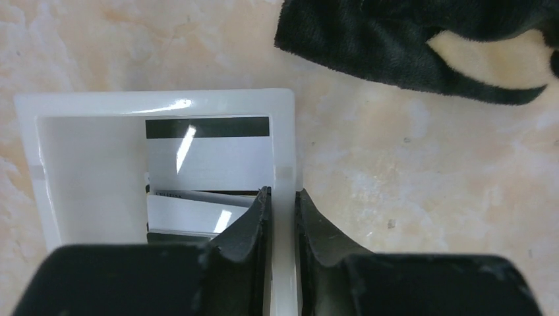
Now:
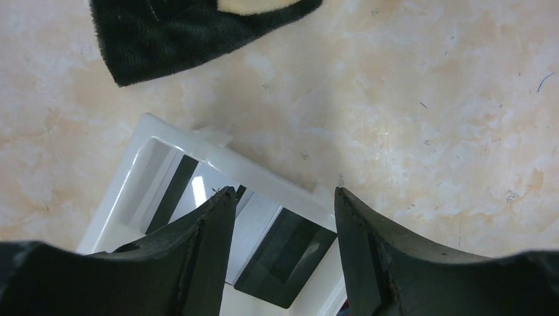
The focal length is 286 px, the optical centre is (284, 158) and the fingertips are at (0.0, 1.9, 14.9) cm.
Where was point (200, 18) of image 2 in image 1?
[404, 37]
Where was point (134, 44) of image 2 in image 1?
[322, 17]
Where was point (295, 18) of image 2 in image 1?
[489, 101]
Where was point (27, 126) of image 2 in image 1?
[155, 20]
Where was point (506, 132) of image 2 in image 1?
out of view
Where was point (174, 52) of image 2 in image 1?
[356, 53]
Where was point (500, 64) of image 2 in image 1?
out of view
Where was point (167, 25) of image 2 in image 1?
[367, 21]
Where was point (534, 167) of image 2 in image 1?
out of view
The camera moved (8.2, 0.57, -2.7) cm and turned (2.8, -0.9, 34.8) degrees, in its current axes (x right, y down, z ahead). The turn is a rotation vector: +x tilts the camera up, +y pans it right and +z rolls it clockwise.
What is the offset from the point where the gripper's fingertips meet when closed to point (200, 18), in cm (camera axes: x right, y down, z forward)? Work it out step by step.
Match in image 1: (404, 37)
Lens distortion: small
Without the rotation = (404, 37) rotated by (-2.8, 0.9, -34.8) degrees = (321, 5)
Parallax in x = 321 − 200 = 121 px
Pixels from centre = 321 − 284 = 37 px
Depth = (focal length × move right − pixels from centre × move ahead) ÷ parallax = (286 × 8.2 − 37 × (-2.7)) ÷ 121 = (2345.2 − (-99.9)) ÷ 121 = 2445.1 ÷ 121 = 20.2 cm
Right of the camera = (x − centre x) × depth ÷ focal length = (200 − 284) × 20.2 ÷ 286 = -5.9 cm
Down from the camera = (y − centre y) × depth ÷ focal length = (18 − 158) × 20.2 ÷ 286 = -9.9 cm
Offset = (right, down, depth) − fingertips = (-5.9, -9.9, 20.2) − (0.0, 1.9, 14.9) = (-5.9, -11.8, 5.3) cm
Between the fingers? no
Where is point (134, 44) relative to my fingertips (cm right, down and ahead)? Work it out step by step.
Match in image 1: (322, 17)
Lens distortion: small
Without the rotation = (322, 17) rotated by (-2.8, 0.9, -34.8) degrees = (244, 35)
Parallax in x = 244 − 134 = 110 px
Pixels from centre = 244 − 284 = -40 px
Depth = (focal length × move right − pixels from centre × move ahead) ÷ parallax = (286 × 8.2 − (-40) × (-2.7)) ÷ 110 = (2345.2 − 108) ÷ 110 = 2237.2 ÷ 110 = 20.3 cm
Right of the camera = (x − centre x) × depth ÷ focal length = (134 − 284) × 20.3 ÷ 286 = -10.6 cm
Down from the camera = (y − centre y) × depth ÷ focal length = (44 − 158) × 20.3 ÷ 286 = -8.1 cm
Offset = (right, down, depth) − fingertips = (-10.6, -8.1, 20.3) − (0.0, 1.9, 14.9) = (-10.6, -10.0, 5.4) cm
Between the fingers? no
